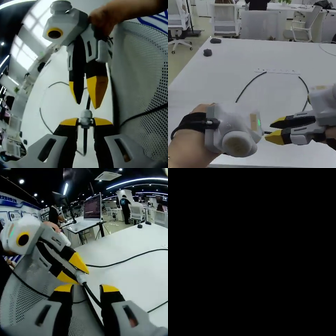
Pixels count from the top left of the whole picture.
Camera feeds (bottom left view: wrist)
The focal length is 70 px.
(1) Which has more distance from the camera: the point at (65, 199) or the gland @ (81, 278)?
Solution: The point at (65, 199).
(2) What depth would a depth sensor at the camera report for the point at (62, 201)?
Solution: Roughly 1354 millimeters.
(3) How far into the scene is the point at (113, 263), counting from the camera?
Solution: Roughly 350 millimeters.
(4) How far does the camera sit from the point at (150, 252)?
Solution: Roughly 306 millimeters.
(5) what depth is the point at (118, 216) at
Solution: Roughly 3428 millimeters.
